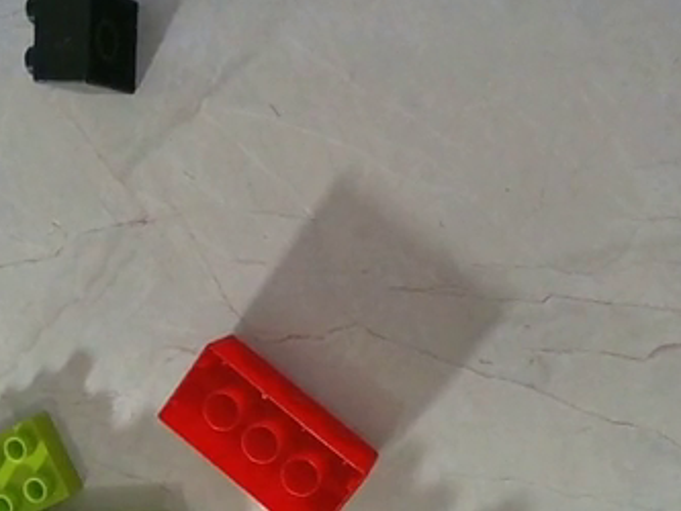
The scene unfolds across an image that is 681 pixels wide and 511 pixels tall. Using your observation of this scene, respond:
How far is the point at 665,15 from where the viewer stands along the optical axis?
0.235 metres

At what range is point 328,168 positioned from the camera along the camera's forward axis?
0.263 meters

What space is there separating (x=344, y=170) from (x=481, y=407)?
0.088m

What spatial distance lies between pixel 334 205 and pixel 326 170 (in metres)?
0.012

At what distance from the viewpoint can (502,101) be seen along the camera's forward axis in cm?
24.8

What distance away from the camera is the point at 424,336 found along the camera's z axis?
0.259 m

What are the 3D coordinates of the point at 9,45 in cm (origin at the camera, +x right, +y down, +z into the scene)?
(-11.9, -7.5, 28.7)

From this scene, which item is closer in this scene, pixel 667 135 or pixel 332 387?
pixel 667 135

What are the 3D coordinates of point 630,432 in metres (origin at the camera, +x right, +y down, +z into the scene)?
(0.089, 0.054, 0.246)

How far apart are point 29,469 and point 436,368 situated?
0.493ft

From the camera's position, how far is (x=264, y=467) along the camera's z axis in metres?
0.252

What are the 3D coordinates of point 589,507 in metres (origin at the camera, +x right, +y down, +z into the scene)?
(0.078, 0.079, 0.250)

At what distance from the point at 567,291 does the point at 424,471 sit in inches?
2.93

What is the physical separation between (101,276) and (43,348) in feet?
0.119

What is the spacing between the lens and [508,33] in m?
0.246

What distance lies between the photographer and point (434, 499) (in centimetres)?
26.2

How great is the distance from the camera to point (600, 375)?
24.7 cm

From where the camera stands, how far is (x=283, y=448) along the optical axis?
0.250 meters

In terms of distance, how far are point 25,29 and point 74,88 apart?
3.3cm

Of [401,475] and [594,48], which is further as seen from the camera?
[401,475]
